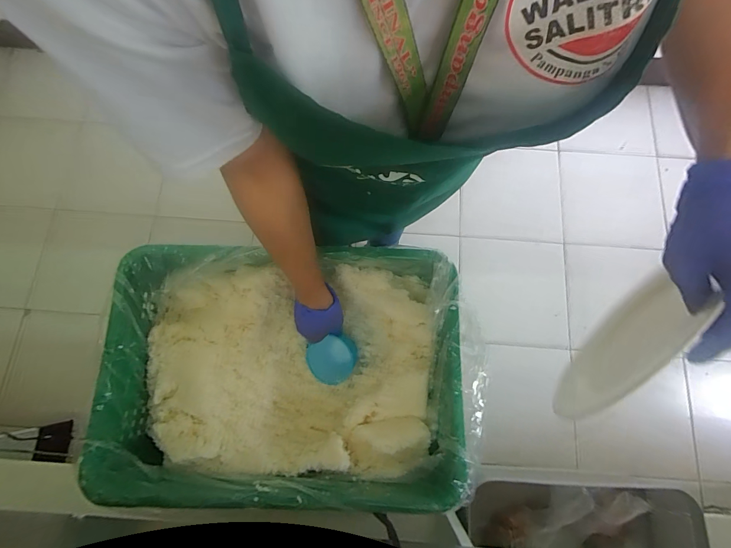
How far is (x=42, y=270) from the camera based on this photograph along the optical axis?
4.327ft

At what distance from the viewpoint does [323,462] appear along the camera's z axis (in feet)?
1.61

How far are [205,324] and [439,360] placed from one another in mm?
375

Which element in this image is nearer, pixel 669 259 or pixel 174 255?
pixel 669 259

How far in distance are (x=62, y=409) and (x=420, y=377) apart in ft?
5.74

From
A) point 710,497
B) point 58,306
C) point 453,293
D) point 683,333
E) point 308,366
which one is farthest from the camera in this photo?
point 58,306

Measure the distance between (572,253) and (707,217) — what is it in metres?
1.16

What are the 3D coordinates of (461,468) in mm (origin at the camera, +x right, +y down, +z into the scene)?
(127, 257, 453)

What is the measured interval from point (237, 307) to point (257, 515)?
29.3cm

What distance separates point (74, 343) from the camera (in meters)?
1.54

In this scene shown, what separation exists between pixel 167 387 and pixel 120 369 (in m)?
0.07

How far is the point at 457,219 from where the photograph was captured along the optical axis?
135.5 centimetres

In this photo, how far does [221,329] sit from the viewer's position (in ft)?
1.79

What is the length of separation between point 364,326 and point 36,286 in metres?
1.41

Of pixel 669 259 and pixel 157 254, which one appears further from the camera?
pixel 157 254

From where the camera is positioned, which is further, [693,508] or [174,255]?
[693,508]

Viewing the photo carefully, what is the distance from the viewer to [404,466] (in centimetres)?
50.5

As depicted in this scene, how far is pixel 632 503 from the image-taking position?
652 mm

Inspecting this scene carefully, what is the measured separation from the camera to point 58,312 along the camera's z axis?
1.44 meters

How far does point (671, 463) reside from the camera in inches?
46.84

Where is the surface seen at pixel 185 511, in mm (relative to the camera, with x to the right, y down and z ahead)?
(-230, 303, 439)

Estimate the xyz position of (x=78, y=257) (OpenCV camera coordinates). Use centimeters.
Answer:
(-121.0, -7.1, 145.2)

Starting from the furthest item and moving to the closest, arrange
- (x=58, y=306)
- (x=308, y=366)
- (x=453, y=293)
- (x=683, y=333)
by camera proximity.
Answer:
(x=58, y=306)
(x=308, y=366)
(x=453, y=293)
(x=683, y=333)
